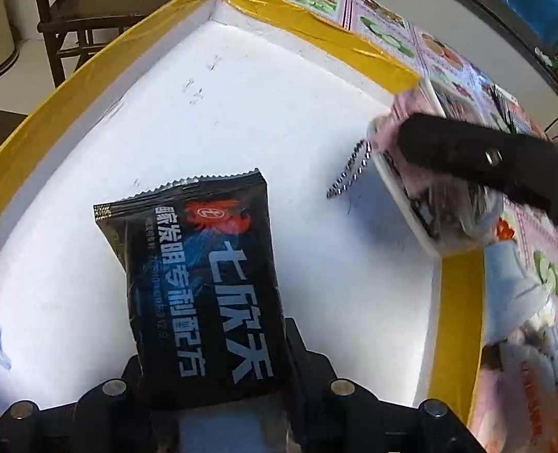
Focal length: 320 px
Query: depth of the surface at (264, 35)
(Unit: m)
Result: 0.237 m
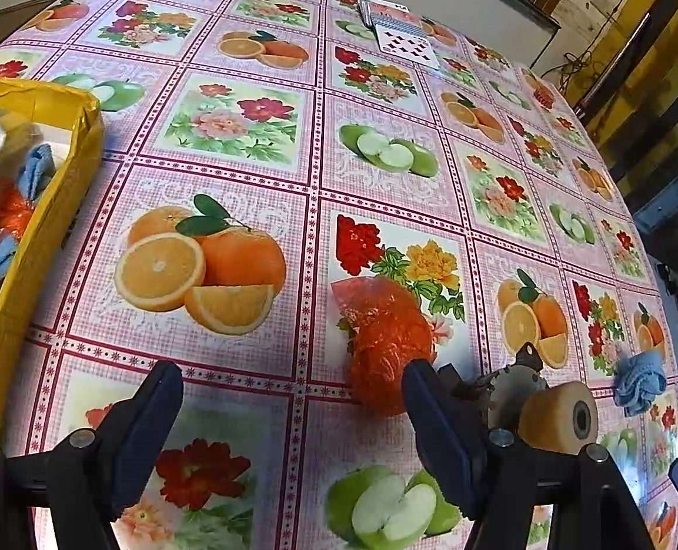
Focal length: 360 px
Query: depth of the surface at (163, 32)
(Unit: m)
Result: 0.267 m
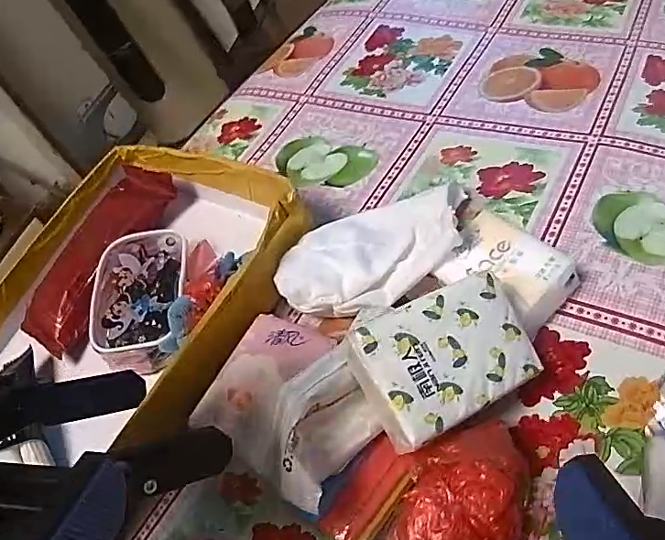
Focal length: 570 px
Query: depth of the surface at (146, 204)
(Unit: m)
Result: 0.429 m
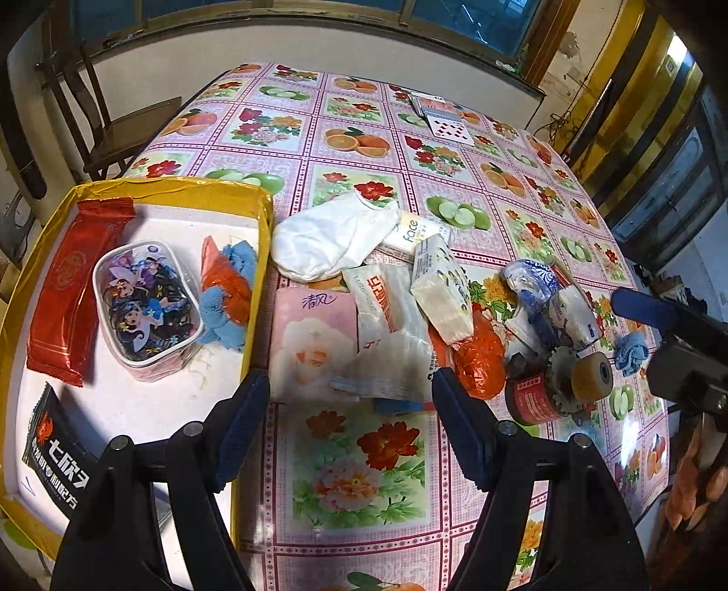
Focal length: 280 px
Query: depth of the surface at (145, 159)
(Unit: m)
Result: 0.242 m
